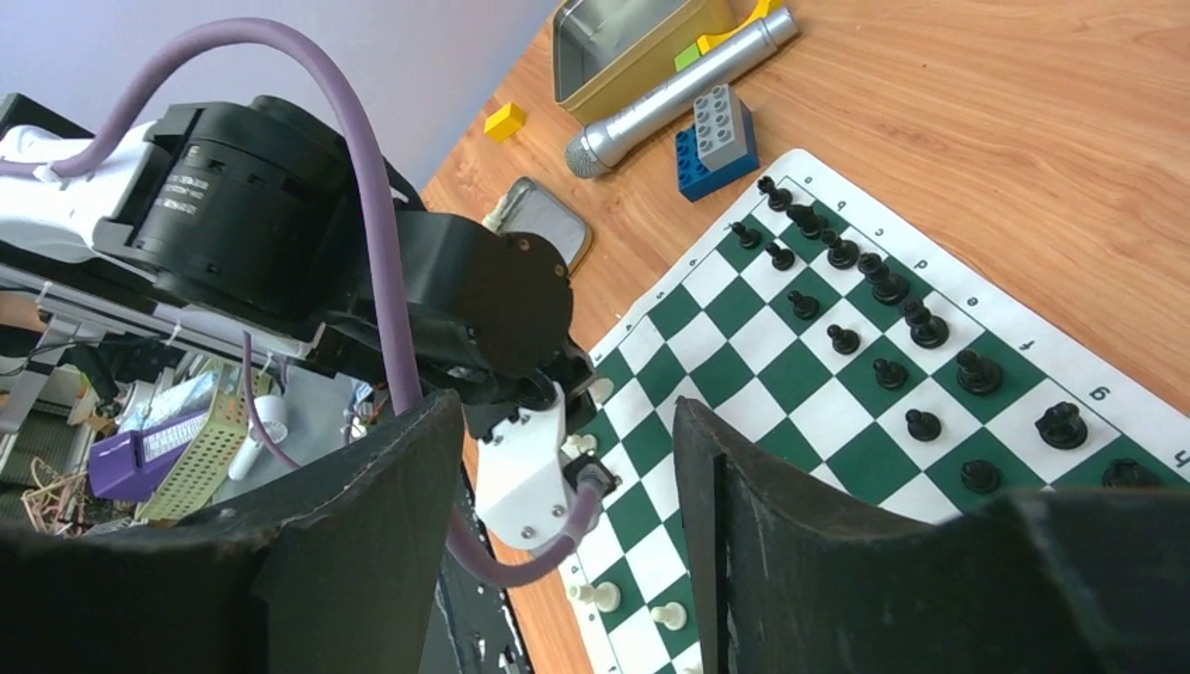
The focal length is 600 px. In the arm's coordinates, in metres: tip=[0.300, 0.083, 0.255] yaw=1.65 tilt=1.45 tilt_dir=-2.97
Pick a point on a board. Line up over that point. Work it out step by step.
Board: pixel (707, 343)
Spot straight below the gripper: (874, 555)
Gap right in the image ≈ -0.082 m
Gap up in the image ≈ 0.157 m
Image right, in the arm's axes = (cos(yaw), sin(yaw)) = (cos(1.65), sin(1.65)) = (-0.079, 0.997)
Image up, in the arm's axes = (-sin(yaw), cos(yaw)) = (-0.997, -0.079)
Move = gap right × image right + gap up × image up = -0.082 × (-0.079, 0.997) + 0.157 × (-0.997, -0.079) = (-0.150, -0.094) m
New position = tip + move = (0.300, 0.083) + (-0.150, -0.094) = (0.150, -0.011) m
Distance to move = √((-0.150)² + (-0.094)²) = 0.177 m
Lined up before the move (within 0.02 m)? 0.177 ≥ 0.02, so no
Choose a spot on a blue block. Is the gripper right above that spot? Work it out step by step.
Blue block: pixel (700, 181)
Spot straight below the gripper: (874, 555)
Gap right in the image ≈ -0.062 m
Gap up in the image ≈ 0.291 m
Image right, in the arm's axes = (cos(yaw), sin(yaw)) = (cos(1.65), sin(1.65)) = (-0.079, 0.997)
Image up, in the arm's axes = (-sin(yaw), cos(yaw)) = (-0.997, -0.079)
Move = gap right × image right + gap up × image up = -0.062 × (-0.079, 0.997) + 0.291 × (-0.997, -0.079) = (-0.285, -0.085) m
New position = tip + move = (0.300, 0.083) + (-0.285, -0.085) = (0.015, -0.002) m
Distance to move = √((-0.285)² + (-0.085)²) = 0.297 m
Lined up (within 0.02 m)? 0.297 ≥ 0.02, so no
